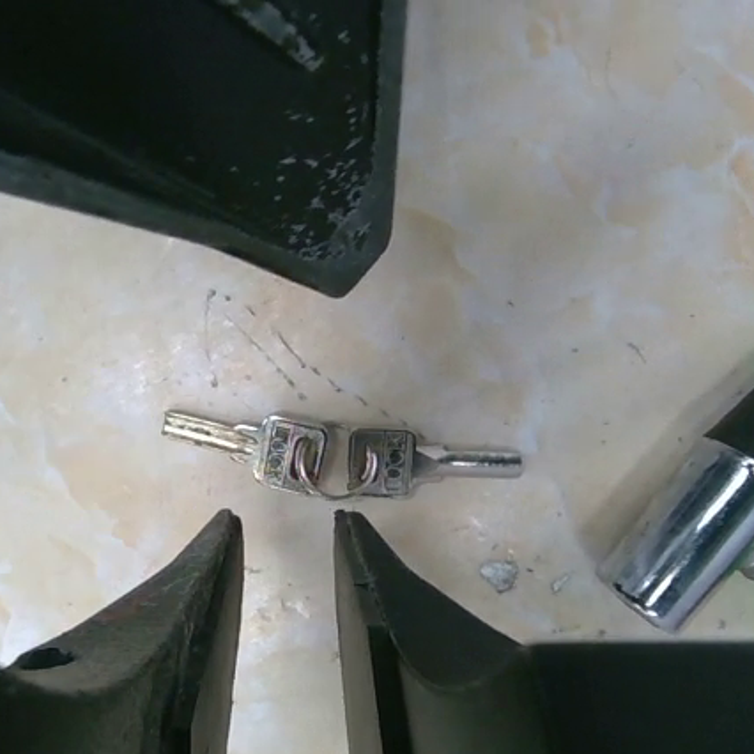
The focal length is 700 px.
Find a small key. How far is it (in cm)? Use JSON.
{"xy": [406, 464], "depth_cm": 16.6}
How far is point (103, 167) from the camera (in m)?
0.066
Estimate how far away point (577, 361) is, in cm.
16.0
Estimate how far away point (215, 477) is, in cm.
17.3
